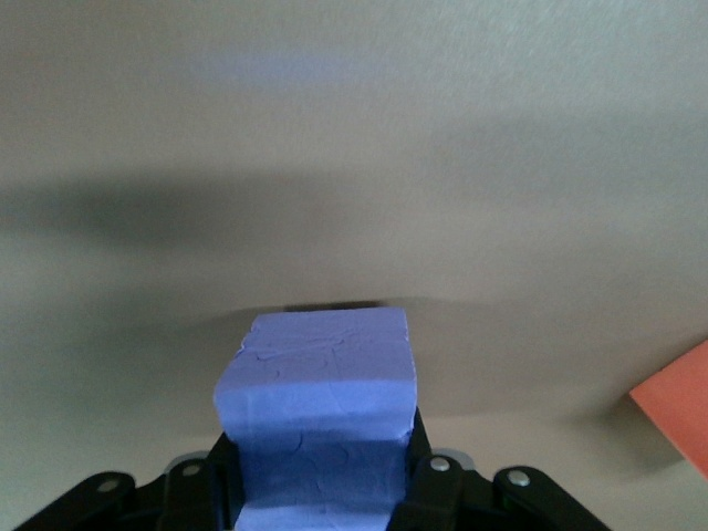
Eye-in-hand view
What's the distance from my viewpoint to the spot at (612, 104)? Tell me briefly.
About 15.6 cm from the camera.

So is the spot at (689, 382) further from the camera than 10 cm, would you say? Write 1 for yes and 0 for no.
1

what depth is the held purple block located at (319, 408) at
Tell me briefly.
Around 11.7 cm.

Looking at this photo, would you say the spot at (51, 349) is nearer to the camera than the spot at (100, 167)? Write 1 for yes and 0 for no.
0

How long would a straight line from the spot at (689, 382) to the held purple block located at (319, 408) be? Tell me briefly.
About 17.0 cm.

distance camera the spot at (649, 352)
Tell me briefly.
19.3 cm.

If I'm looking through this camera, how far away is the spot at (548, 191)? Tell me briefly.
16.8 cm.

